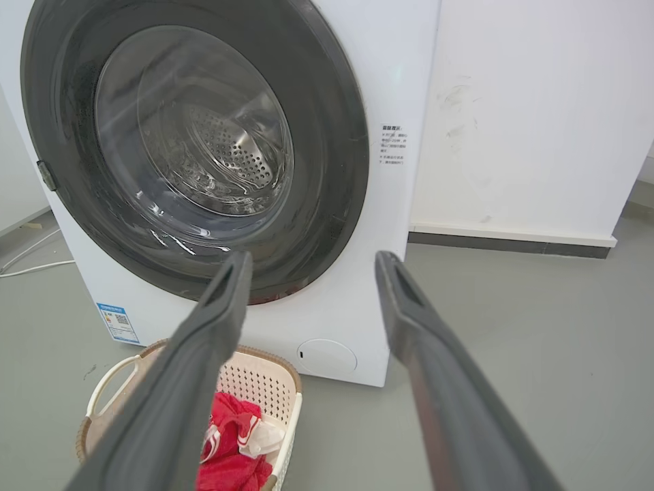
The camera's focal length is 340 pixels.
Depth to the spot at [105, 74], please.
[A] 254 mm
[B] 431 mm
B
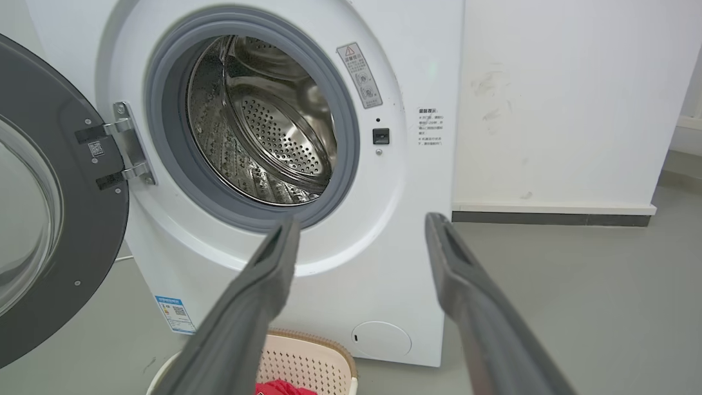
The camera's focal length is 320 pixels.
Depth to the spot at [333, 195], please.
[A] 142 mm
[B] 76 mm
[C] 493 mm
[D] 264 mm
C
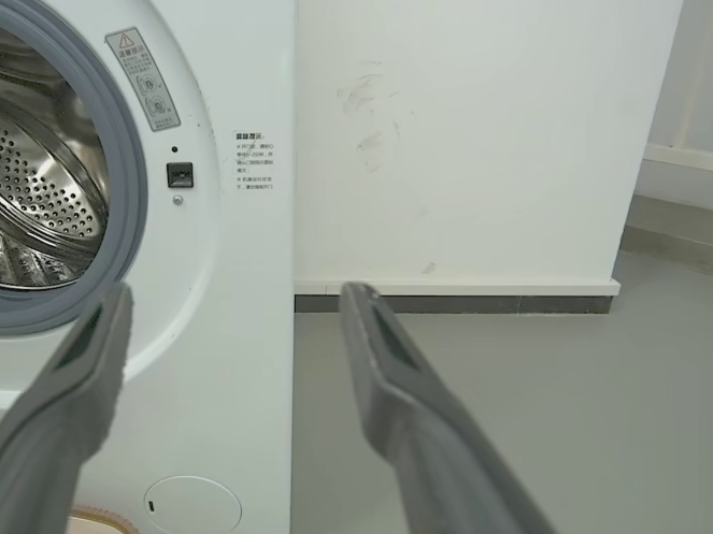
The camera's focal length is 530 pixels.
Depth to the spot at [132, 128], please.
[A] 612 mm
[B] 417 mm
B
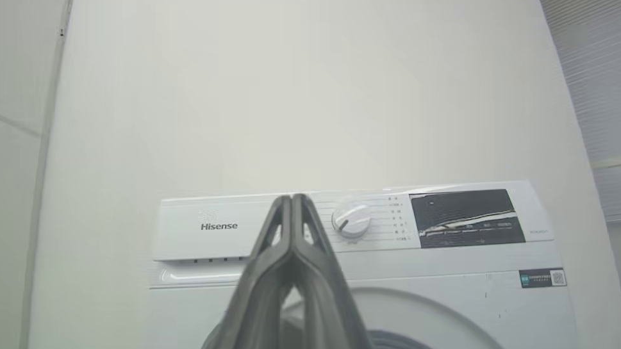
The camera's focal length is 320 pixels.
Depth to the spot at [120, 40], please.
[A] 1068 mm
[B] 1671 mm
A
